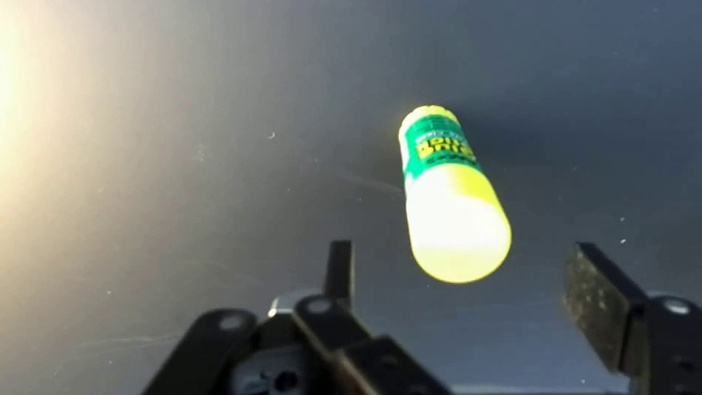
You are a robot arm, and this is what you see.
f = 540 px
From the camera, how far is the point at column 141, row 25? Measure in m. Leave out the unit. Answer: 0.257
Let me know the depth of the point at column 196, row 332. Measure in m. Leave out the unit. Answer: 0.111
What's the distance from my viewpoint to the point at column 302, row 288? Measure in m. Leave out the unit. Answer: 0.310
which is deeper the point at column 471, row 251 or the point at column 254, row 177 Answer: point at column 254, row 177
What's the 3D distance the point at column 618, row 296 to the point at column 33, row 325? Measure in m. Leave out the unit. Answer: 0.327
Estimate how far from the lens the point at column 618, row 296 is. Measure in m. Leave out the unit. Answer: 0.132
